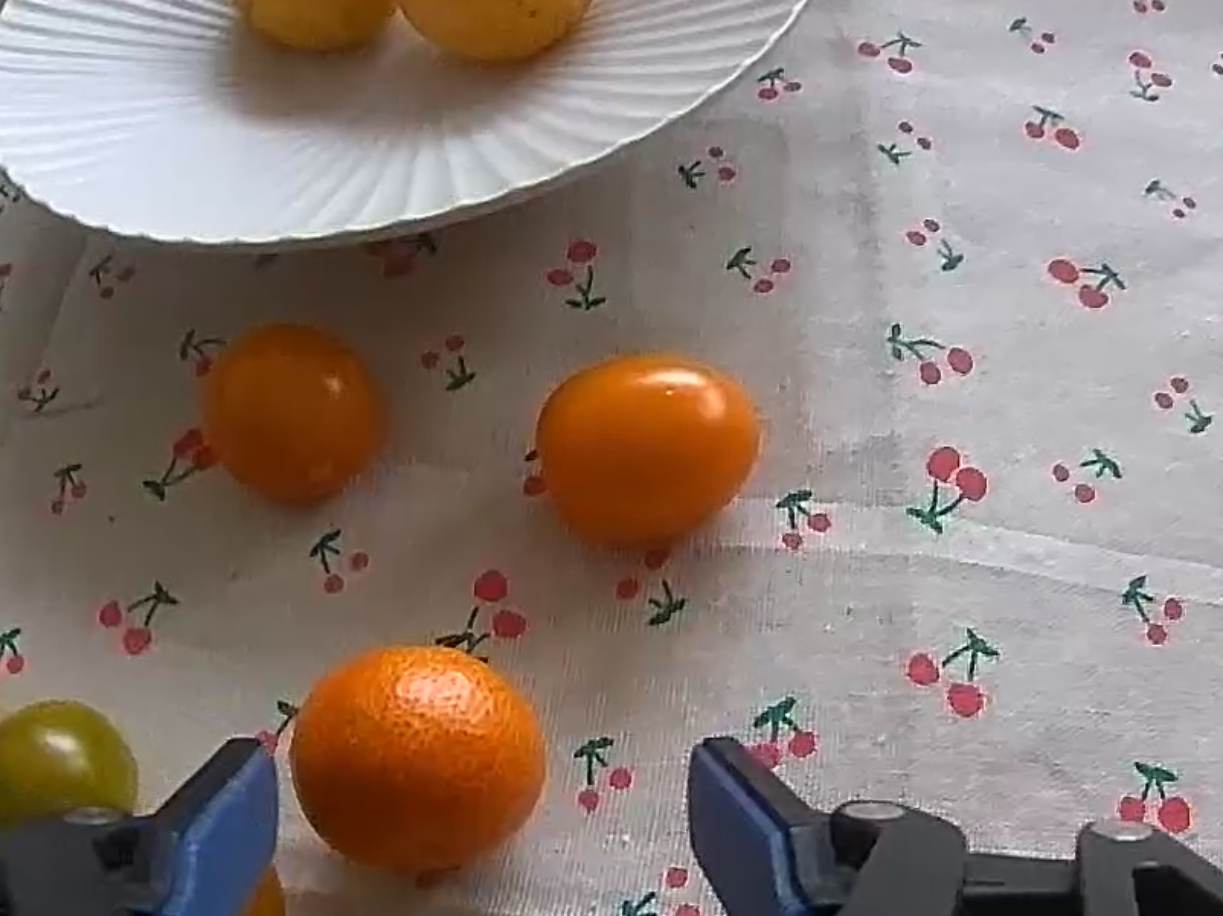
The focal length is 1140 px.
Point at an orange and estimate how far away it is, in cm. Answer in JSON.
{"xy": [414, 746], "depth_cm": 15.8}
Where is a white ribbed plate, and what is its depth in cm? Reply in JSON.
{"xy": [134, 113], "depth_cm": 25.7}
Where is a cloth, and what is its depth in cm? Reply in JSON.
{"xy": [1202, 299], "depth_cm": 20.6}
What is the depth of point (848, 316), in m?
0.215
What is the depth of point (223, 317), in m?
0.251
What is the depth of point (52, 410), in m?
0.248
